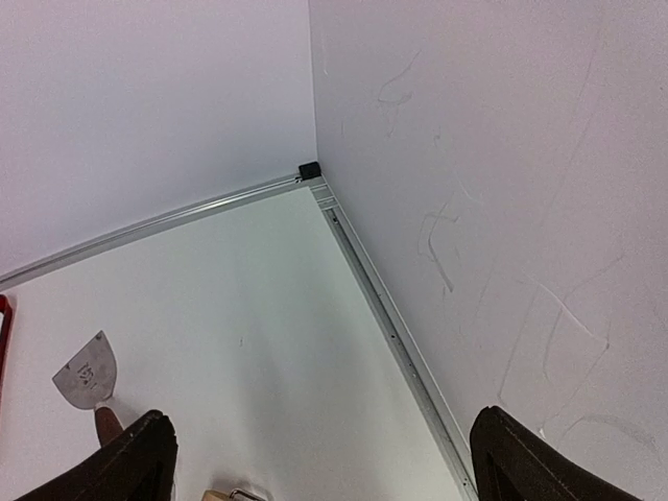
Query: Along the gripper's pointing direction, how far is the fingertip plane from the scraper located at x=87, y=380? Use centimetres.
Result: 16.4 centimetres
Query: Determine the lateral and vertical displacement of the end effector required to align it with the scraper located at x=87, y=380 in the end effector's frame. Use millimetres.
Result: left by 269 millimetres and down by 186 millimetres
